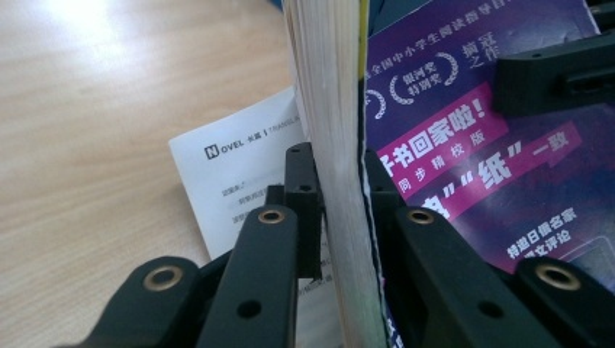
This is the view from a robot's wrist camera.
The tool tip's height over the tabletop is 73 millimetres.
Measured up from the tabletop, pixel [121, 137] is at 0 millimetres.
